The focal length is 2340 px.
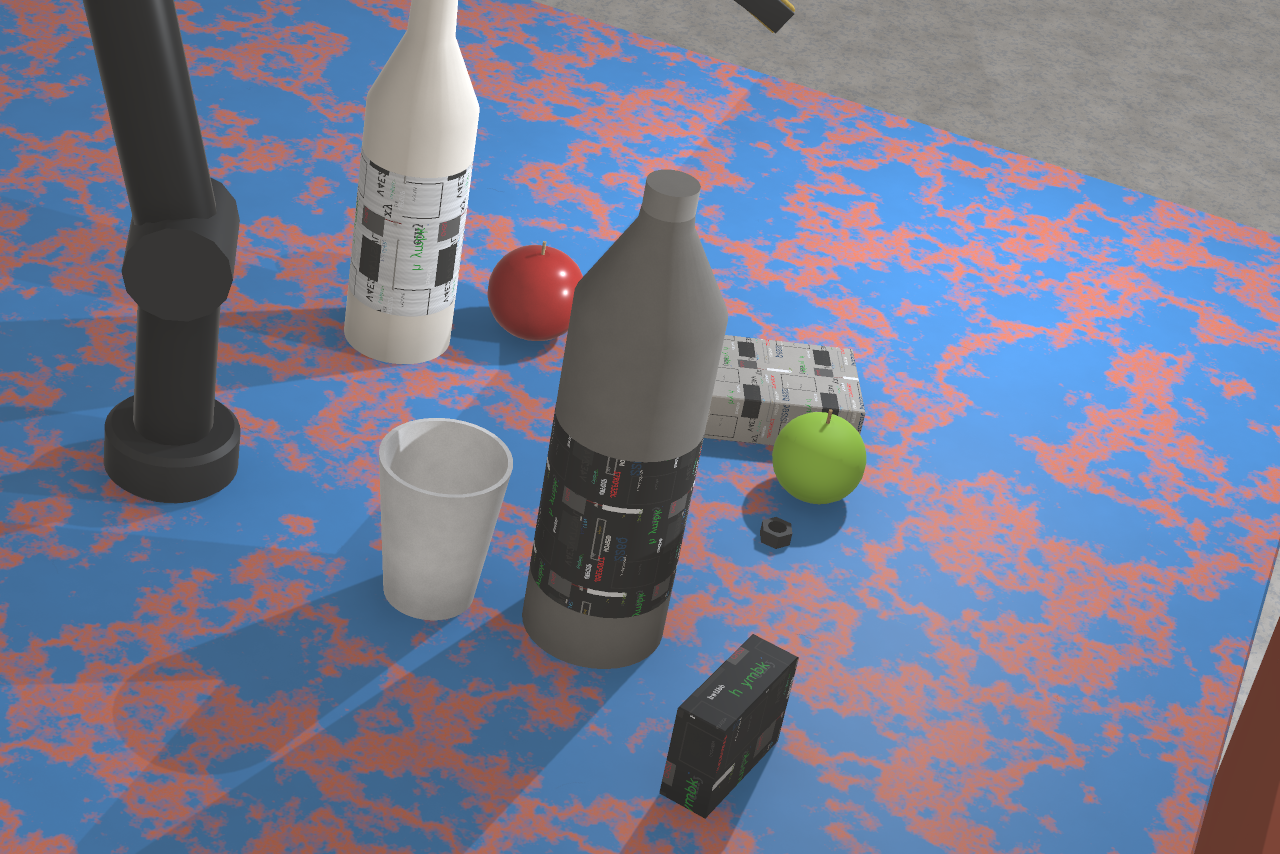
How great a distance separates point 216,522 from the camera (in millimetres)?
1468

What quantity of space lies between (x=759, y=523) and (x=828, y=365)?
161 mm

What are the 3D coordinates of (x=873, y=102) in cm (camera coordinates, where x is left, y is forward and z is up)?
(-38.4, 384.6, 53.3)

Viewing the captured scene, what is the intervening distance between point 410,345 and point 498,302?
7.3cm

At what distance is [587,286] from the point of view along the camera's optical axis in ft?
4.263

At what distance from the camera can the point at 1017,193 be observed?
2.004 meters

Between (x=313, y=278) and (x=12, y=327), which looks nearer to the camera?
(x=12, y=327)

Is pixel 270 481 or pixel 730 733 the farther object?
pixel 270 481

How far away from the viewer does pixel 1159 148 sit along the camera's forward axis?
3870mm

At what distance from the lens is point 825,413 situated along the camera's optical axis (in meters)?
1.575

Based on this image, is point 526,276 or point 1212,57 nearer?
point 526,276

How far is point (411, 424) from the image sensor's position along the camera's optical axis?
1.409 m

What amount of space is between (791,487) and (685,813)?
0.310 m

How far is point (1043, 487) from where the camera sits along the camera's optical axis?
1643mm

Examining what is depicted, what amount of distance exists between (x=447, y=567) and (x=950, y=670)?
1.059ft

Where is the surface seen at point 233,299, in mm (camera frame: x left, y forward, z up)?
(292, 1680, 92)

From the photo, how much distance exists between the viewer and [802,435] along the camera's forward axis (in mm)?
1554

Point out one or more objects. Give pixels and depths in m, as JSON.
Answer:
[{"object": "nut", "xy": [776, 532], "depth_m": 1.533}, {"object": "cup", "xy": [437, 525], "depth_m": 1.370}]
